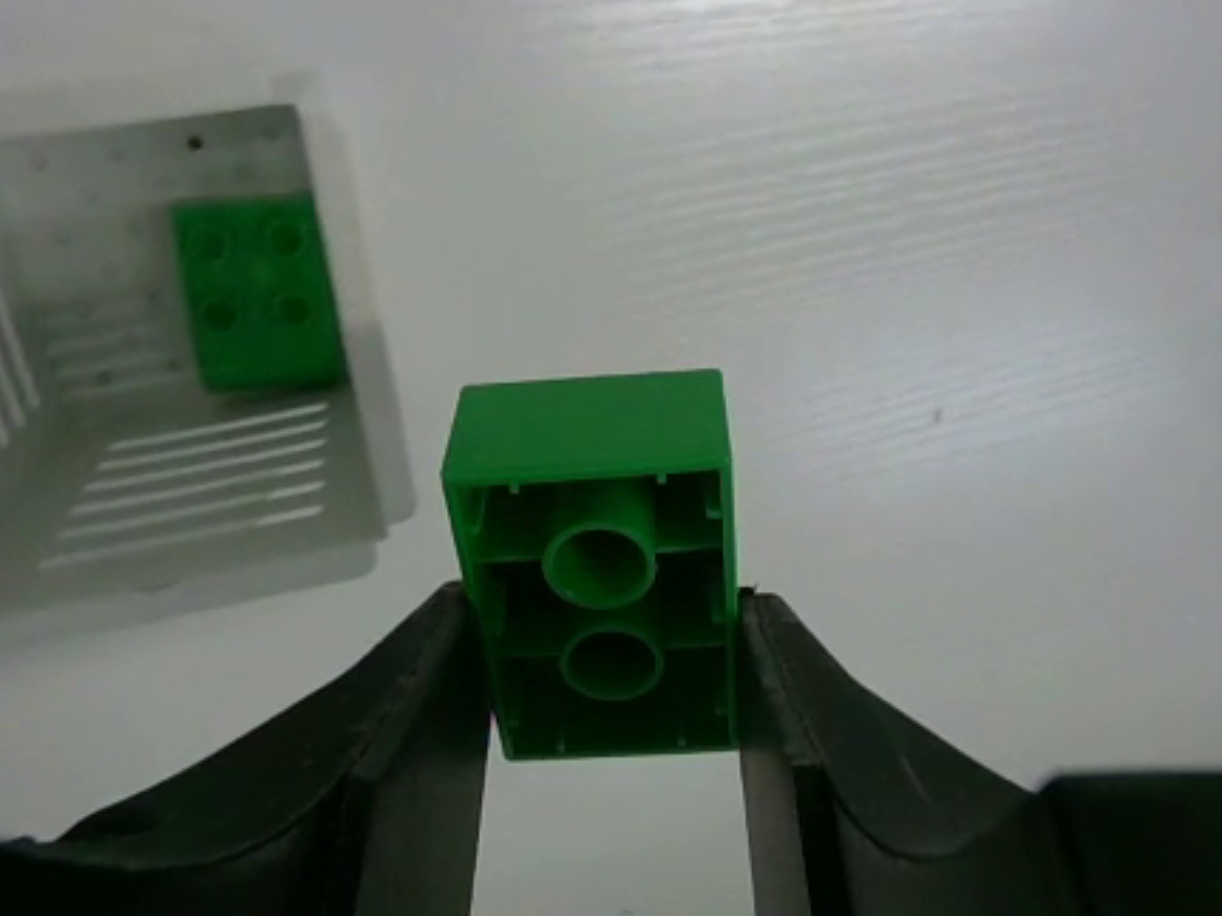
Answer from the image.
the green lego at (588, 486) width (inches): 1.3
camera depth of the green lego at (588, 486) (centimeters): 12.8
